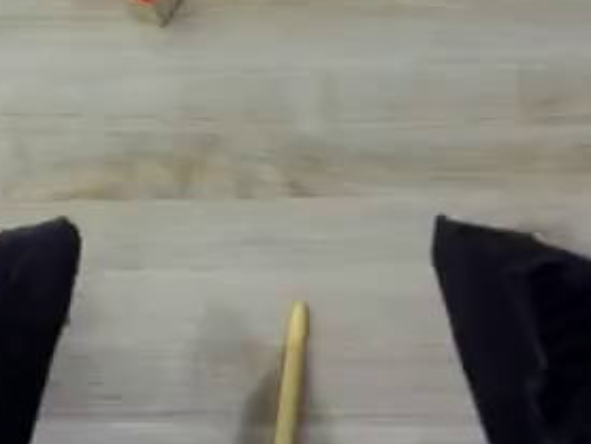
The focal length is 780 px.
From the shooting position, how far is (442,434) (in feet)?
1.457

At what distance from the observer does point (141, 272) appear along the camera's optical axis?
481mm

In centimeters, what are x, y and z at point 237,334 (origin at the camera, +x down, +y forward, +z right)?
(6.6, 46.6, -3.5)

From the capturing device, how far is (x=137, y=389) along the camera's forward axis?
0.458 m

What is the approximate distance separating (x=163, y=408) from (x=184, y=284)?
2.90 inches

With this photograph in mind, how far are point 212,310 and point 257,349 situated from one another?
0.036m

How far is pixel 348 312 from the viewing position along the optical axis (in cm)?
46.7

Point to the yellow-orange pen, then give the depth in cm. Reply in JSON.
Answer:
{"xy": [284, 404], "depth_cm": 44.3}

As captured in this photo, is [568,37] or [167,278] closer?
[167,278]

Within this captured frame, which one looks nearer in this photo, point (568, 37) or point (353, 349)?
point (353, 349)

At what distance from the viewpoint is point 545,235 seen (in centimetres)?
47.7

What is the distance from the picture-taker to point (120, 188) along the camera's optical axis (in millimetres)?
499

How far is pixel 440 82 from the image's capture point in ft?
1.685

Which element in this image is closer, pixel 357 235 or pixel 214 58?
pixel 357 235

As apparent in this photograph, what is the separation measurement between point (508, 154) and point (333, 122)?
0.364ft

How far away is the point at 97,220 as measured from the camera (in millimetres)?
493

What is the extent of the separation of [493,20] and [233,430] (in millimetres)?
314

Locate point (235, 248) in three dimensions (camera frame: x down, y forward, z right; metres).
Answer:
(0.016, 0.483, -0.037)
